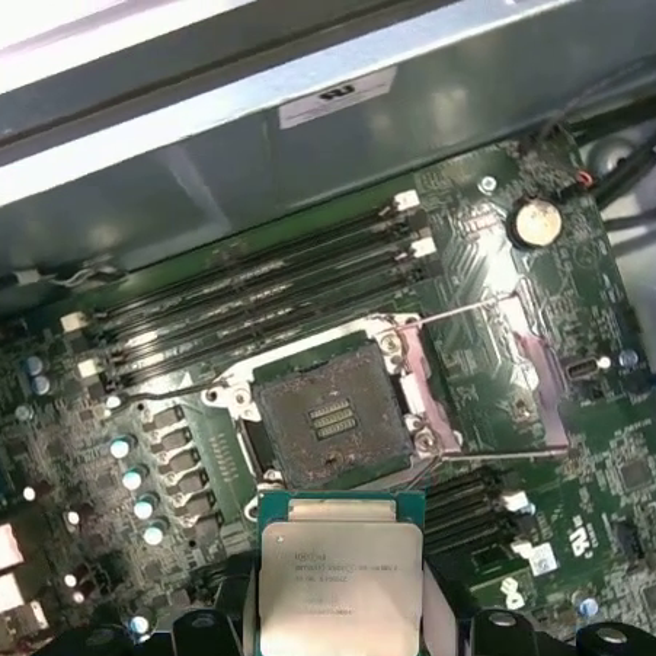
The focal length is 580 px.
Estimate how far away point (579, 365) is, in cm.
24.8
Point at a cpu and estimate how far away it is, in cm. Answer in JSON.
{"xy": [338, 589], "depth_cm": 15.2}
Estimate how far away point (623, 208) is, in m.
0.27
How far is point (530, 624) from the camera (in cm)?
10.9
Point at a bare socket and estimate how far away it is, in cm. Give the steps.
Location: (330, 422)
Edge pixels: (272, 442), (397, 399)
Apparent size = √((397 − 272)² + (442 − 399)²) = 132 px
Actual size ≈ 5.8 cm
Distance = focal length × actual size / apparent size = 580 × 5.8 / 132 = 25.5 cm
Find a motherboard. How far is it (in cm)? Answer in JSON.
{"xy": [629, 466], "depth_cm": 26.2}
